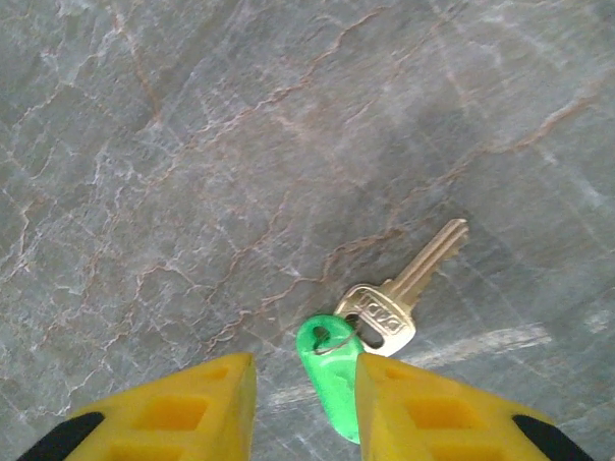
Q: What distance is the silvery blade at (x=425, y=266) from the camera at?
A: about 0.123 metres
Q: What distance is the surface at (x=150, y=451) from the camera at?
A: about 0.059 metres
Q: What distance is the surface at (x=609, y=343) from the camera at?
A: about 0.113 metres
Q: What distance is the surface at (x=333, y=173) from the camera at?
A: about 0.125 metres
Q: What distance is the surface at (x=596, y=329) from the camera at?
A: about 0.113 metres
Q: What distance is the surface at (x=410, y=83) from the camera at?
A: about 0.114 metres
